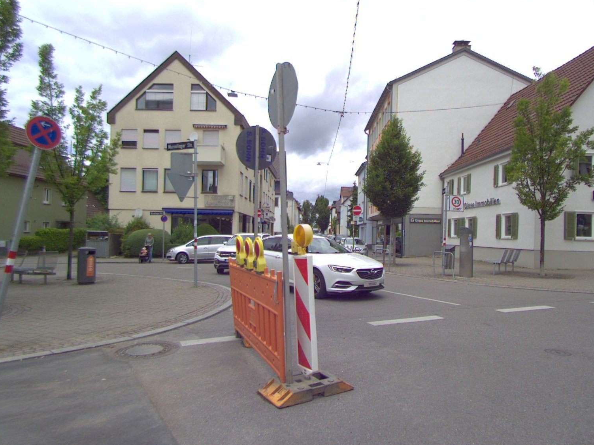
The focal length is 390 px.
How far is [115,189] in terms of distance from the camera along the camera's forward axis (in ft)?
97.1

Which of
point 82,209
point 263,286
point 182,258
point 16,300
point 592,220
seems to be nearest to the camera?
point 263,286

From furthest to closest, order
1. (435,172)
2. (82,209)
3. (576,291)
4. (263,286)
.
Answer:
(82,209), (435,172), (576,291), (263,286)

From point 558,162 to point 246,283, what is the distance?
50.4 feet

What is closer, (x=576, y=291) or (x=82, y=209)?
(x=576, y=291)

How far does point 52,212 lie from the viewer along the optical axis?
35.3 meters

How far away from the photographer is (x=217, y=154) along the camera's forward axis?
2789 cm

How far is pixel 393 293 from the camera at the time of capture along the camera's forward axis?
30.9 feet

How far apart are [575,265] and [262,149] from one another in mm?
16980

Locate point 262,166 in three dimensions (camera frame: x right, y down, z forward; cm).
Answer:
(-50, -76, 557)

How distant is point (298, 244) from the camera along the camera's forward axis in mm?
3720

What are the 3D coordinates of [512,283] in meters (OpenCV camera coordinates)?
(6.42, 1.75, 11.49)

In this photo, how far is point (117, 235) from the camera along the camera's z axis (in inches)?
1110

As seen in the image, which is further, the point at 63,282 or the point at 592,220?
the point at 592,220

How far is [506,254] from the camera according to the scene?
15362 millimetres

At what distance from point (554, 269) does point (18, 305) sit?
17.3m

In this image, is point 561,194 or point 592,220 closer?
point 561,194

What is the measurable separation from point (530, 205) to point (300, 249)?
14077 millimetres

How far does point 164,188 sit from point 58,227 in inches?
416

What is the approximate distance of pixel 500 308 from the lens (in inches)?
296

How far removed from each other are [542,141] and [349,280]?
10576 mm

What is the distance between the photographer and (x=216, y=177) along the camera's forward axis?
2932 cm

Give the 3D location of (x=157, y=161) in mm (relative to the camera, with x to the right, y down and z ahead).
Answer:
(-10555, -4407, 29538)
